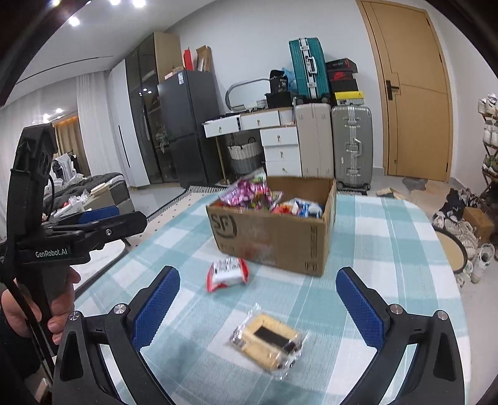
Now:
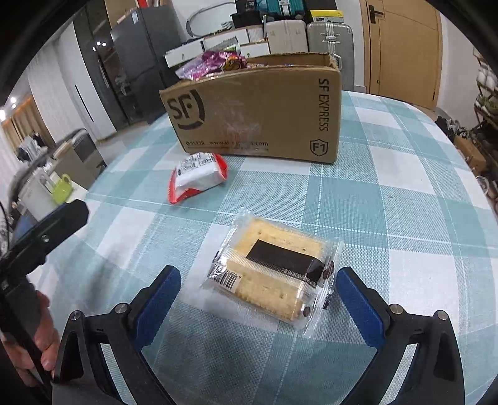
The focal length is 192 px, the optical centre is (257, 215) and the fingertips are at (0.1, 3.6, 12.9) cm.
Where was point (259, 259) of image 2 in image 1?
[260, 335]
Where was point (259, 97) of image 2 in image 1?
[273, 230]
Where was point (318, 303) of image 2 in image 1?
[287, 364]
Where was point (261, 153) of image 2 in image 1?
[272, 264]
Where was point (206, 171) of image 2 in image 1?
[234, 275]
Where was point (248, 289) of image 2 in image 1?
[250, 350]
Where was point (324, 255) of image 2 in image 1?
[297, 339]
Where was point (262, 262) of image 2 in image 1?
[261, 337]
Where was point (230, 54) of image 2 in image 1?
[258, 187]
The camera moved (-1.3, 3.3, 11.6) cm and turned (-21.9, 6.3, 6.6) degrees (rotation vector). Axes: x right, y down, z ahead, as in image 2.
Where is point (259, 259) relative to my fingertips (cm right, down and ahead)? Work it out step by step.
Same point in image 1: (260, 335)
Lens distortion: too large to triangulate
Estimated depth ≈ 13.2 cm
Right of the camera = (x - centre x) · depth / focal length = (259 - 257) · 13.2 / 192 = 0.1 cm
Down from the camera = (y - centre y) · depth / focal length = (259 - 215) · 13.2 / 192 = 3.0 cm
Offset = (right, down, depth) - fingertips = (0.1, 3.0, 13.2) - (0.1, 3.6, 12.9) = (0.0, -0.6, 0.3) cm
Between the fingers? yes
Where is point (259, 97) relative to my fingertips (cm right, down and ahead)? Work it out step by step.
Same point in image 1: (273, 230)
Lens distortion: too large to triangulate
Estimated depth ≈ 16.7 cm
Right of the camera ≈ 0.1 cm
Down from the camera ≈ -11.9 cm
Offset = (right, down, depth) - fingertips = (0.1, -11.9, 16.7) - (0.1, 3.6, 12.9) = (0.0, -15.5, 3.8) cm
Between the fingers? no
